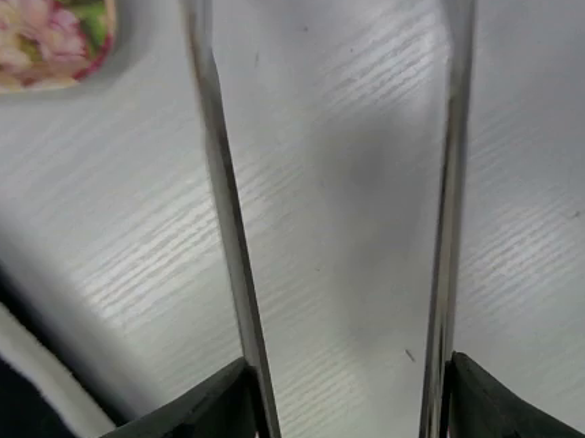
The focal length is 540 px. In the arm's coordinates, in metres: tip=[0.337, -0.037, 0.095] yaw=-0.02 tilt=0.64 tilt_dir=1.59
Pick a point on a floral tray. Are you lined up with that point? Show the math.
Floral tray: at (12, 29)
Spot straight below the gripper: (363, 308)
Error right in the image ≈ -0.117 m
Error up in the image ≈ 0.102 m
Image right, in the arm's axes = (cos(yaw), sin(yaw)) = (cos(-0.02), sin(-0.02)) = (1.000, -0.020)
Image up, in the arm's axes = (-sin(yaw), cos(yaw)) = (0.020, 1.000)
Move = error right × image right + error up × image up = -0.117 × (1.000, -0.020) + 0.102 × (0.020, 1.000) = (-0.115, 0.104) m
Target = tip + move = (0.337, -0.037) + (-0.115, 0.104) = (0.222, 0.067) m
Length of the move = √((-0.115)² + 0.104²) = 0.155 m
Lined up (within 0.02 m)? 0.155 ≥ 0.02, so no
